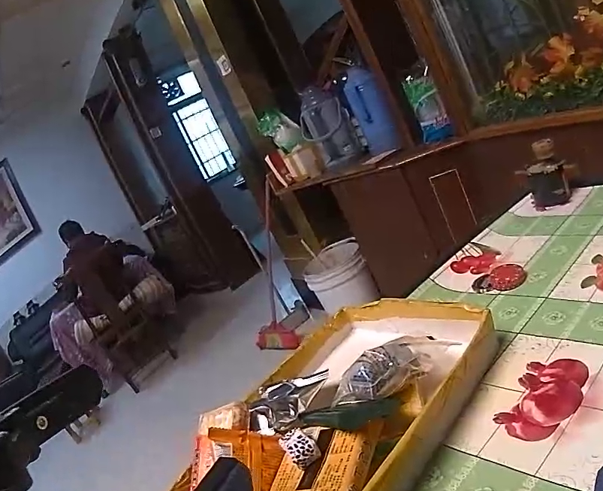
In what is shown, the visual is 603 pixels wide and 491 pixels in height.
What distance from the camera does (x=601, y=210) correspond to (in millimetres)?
510

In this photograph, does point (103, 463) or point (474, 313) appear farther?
point (103, 463)

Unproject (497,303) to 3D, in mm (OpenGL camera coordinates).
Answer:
(198, -56, -437)

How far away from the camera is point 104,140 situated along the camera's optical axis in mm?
4637

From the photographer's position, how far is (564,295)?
388 millimetres

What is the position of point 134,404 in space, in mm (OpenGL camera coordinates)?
(-1167, -987, -2846)

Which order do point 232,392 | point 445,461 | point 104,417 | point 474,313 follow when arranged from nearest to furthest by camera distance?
1. point 445,461
2. point 474,313
3. point 232,392
4. point 104,417

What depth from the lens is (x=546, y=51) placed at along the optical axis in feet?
3.75

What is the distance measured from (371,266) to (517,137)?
0.86m

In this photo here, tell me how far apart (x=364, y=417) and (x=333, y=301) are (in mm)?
1811

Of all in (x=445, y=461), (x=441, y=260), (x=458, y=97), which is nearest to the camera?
(x=445, y=461)

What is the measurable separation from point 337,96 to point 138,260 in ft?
7.64

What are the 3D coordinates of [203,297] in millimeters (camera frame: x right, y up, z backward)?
(-934, -453, -4280)

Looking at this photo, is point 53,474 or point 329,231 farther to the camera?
point 53,474

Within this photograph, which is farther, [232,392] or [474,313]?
[232,392]

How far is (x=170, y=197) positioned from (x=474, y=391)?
12.545 feet

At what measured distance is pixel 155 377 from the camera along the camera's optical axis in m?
3.09

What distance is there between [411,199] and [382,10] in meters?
0.74

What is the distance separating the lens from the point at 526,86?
125.6 centimetres

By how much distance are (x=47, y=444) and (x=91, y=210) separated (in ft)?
8.15

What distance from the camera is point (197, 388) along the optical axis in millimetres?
2543

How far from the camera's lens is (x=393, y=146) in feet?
5.62

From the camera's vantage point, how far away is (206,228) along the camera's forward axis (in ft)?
12.83
